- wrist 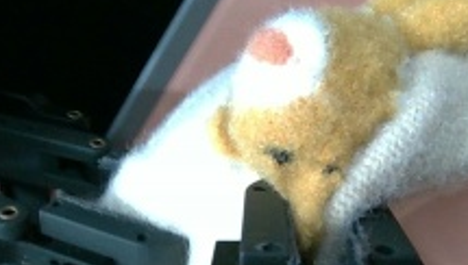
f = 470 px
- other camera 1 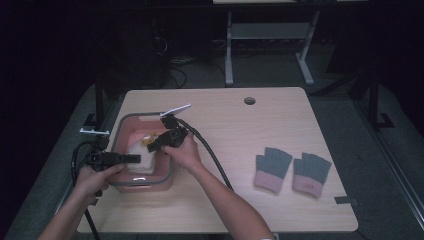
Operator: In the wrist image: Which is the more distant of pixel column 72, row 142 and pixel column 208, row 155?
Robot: pixel column 72, row 142
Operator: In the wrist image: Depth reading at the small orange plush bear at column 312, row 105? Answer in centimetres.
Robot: 9.1cm
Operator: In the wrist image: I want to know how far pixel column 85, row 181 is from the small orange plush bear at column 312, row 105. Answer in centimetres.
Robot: 10.5cm
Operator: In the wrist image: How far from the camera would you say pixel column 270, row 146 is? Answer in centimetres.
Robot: 9.7cm
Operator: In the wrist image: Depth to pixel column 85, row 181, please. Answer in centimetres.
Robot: 16.9cm
